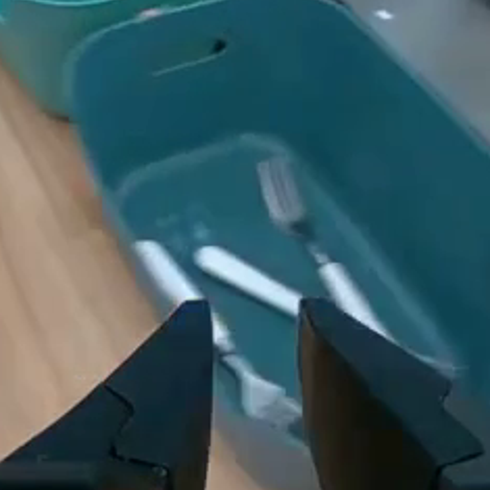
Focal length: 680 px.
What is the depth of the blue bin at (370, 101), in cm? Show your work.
Actual size: about 26.4 cm
Edge pixels: (194, 6), (443, 367)
Size in pixels = sqrt((443 - 194)^2 + (367 - 6)^2) = 439 px
Depth = focal length * actual size / size in pixels = 680 * 26.4 / 439 = 40.9 cm
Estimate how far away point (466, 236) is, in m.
0.382
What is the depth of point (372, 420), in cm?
7.5
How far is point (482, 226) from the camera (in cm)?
37.0
